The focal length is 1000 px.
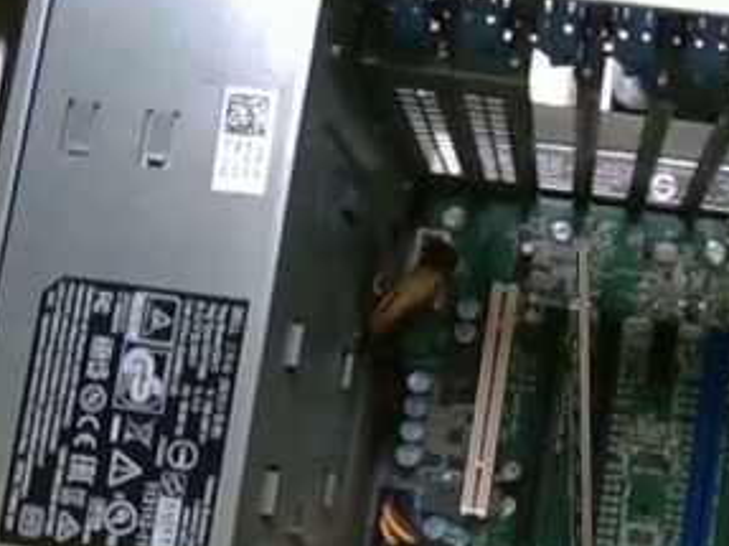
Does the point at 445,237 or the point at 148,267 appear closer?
the point at 148,267

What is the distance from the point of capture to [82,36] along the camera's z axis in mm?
261

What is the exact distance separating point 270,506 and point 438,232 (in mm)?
144

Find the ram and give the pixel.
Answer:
[585, 501]

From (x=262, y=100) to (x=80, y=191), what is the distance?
0.049 m

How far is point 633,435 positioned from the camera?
35.9 centimetres

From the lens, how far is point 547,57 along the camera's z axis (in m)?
0.273

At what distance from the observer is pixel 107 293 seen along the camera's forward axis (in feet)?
0.810

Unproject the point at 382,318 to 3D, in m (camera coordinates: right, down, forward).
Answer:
(0.006, 0.015, 0.318)

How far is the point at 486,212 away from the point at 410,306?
86 mm

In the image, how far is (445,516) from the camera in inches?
14.37

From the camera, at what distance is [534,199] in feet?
1.264

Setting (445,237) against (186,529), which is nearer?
(186,529)

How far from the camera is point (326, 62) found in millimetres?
262

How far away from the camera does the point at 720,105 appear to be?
0.273 meters

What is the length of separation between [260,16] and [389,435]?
0.571ft

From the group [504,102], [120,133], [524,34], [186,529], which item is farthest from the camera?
[504,102]

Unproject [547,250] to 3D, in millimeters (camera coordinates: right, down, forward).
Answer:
(70, -9, 380)
